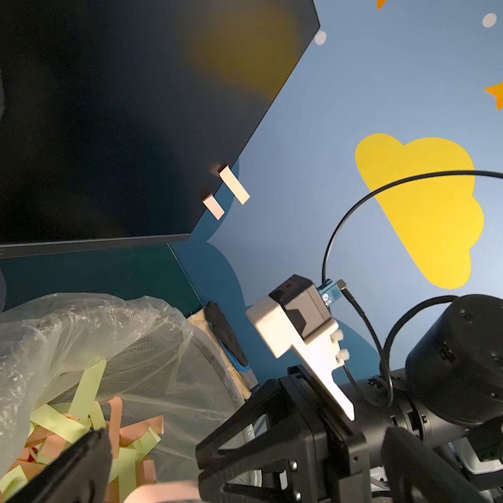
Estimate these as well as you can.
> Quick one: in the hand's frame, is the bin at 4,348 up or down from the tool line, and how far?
Down by 0.025 meters.
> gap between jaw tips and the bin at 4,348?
0.163 meters.
